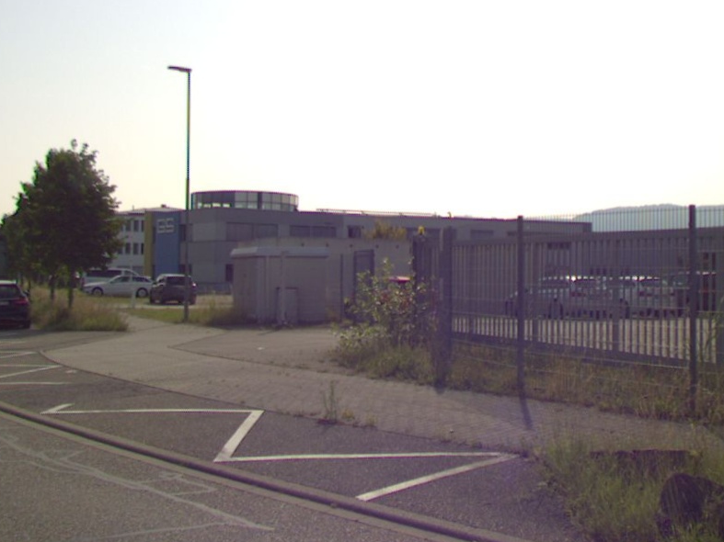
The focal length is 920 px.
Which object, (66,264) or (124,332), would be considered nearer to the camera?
(124,332)

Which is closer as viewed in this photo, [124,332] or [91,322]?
[124,332]

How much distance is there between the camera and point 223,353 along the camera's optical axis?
19.0 meters

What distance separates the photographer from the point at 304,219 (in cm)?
8008

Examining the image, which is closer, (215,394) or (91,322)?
(215,394)

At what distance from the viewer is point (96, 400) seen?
38.1ft

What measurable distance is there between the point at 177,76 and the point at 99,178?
4.07 meters

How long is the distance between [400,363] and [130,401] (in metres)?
3.70

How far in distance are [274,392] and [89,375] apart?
4465 mm

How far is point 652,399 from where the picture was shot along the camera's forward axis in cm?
951

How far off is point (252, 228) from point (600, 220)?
68003 millimetres

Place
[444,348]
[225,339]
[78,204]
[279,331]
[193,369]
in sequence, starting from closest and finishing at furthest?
[444,348], [193,369], [225,339], [279,331], [78,204]

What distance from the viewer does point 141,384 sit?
44.3ft

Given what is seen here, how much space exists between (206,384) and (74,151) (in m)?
18.5

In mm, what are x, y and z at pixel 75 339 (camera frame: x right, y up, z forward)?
(-7561, -1756, 25170)

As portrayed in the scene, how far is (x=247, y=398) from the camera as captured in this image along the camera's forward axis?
11.6m

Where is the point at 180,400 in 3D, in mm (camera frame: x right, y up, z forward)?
(-2209, -1540, 11583)

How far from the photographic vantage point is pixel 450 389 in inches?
455

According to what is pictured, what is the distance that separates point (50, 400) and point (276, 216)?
219ft

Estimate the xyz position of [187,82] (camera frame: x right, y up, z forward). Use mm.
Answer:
(-5571, 5958, 29972)

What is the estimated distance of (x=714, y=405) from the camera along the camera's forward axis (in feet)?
29.4

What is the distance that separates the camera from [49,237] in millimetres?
29292

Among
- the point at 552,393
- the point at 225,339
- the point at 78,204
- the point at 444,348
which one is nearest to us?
the point at 552,393
